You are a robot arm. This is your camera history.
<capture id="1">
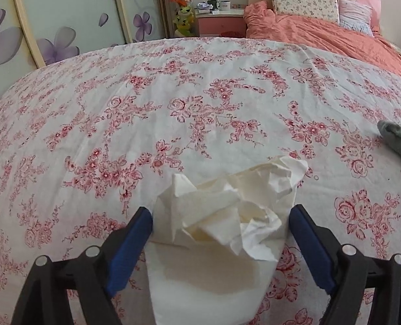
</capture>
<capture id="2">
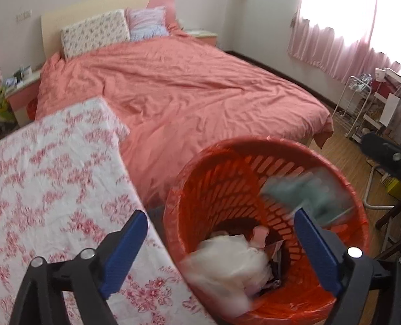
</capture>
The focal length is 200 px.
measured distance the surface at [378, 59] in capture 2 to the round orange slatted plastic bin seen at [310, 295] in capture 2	85.7 inches
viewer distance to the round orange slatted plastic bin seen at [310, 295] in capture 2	7.3 inches
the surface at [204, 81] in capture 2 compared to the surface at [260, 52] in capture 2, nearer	the surface at [204, 81] in capture 2
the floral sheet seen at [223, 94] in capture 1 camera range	7.5 inches
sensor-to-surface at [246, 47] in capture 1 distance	10.3 inches
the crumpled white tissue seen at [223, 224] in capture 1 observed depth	3.0 inches
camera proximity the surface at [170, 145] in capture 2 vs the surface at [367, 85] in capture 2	the surface at [170, 145] in capture 2
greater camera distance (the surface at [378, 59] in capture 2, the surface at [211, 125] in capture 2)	the surface at [378, 59] in capture 2
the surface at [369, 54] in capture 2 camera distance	48.1 inches
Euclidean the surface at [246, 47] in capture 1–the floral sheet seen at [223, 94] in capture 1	5.3 inches
